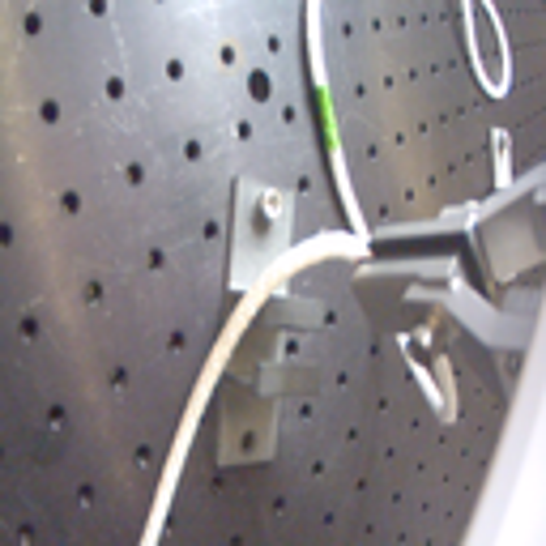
### Measure how far point x=215, y=279 and the clip at pixel x=266, y=343 are from each other. Report lengths in inches. Answer in JSON.
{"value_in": 1.2}

### Work out whether point x=147, y=304 or the clip at pixel x=266, y=343 is the more distant one. Answer in JSON.
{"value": "clip at pixel x=266, y=343"}

### Estimate depth: point x=83, y=279. Report lengths in inches. Answer in JSON.
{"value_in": 5.7}

### Which is closer to the camera if you compare point x=155, y=108 and point x=326, y=83? Answer in JSON.
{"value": "point x=155, y=108"}

### What is the distance between point x=155, y=108 and point x=326, y=83, measured point to point, in inches? Answer in JSON.
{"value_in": 3.3}

### Say how far point x=78, y=211 is from point x=91, y=147. Report lengths in inches. Answer in JSON.
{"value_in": 0.7}

### how much farther is point x=215, y=279 compared to point x=78, y=211
Report lengths in inches. Answer in JSON.
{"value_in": 1.3}

### If you stretched a string from point x=83, y=279 straight to point x=147, y=304, how long would it be, in inches? Answer in JSON.
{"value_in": 1.0}

